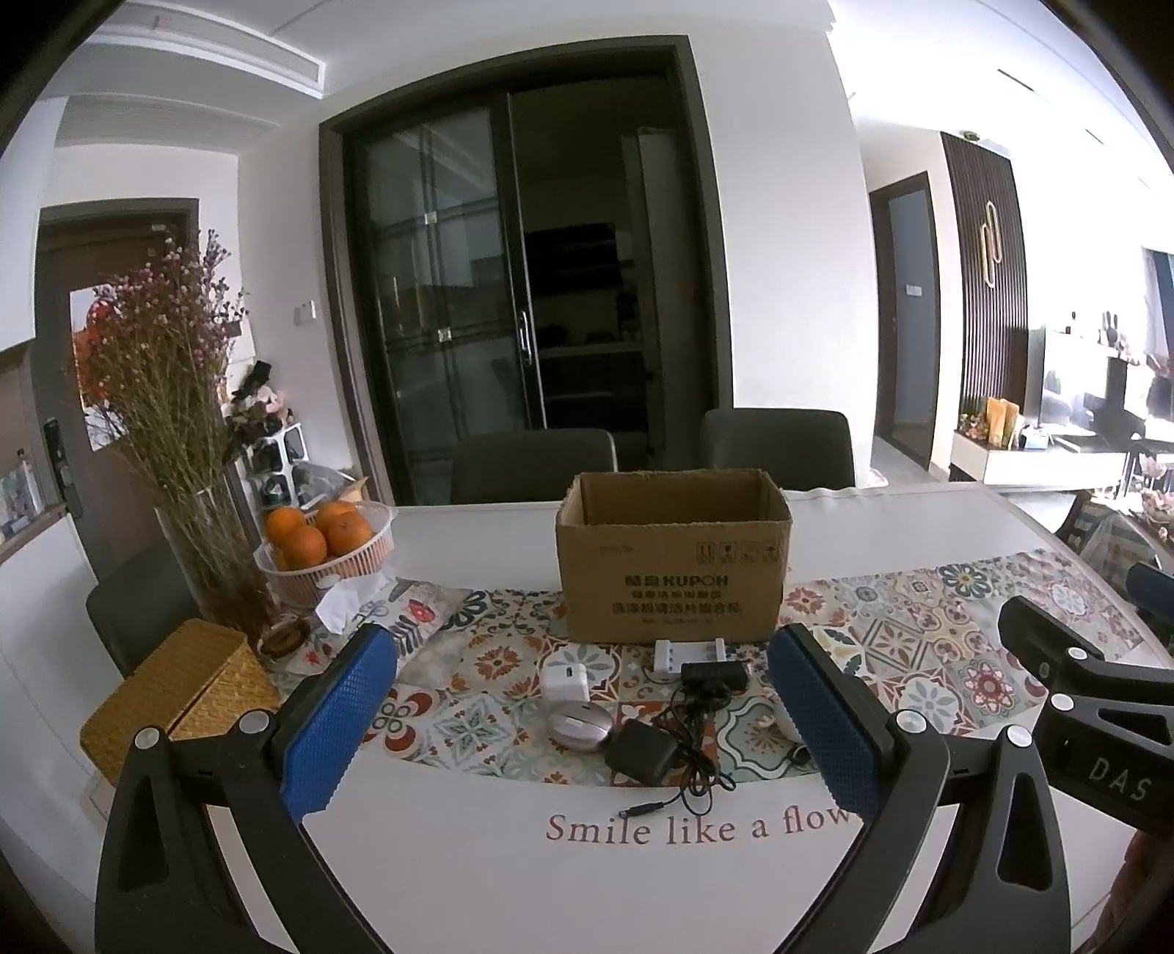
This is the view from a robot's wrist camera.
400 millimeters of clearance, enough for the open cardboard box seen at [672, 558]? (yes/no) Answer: Yes
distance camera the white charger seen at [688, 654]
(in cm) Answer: 44.9 centimeters from the camera.
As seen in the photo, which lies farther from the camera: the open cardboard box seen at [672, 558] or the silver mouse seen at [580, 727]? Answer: The open cardboard box is deeper.
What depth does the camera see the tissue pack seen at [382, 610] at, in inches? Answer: 18.7 inches or so.
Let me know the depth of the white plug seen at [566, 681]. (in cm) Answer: The white plug seen at [566, 681] sits about 39.0 centimeters away.
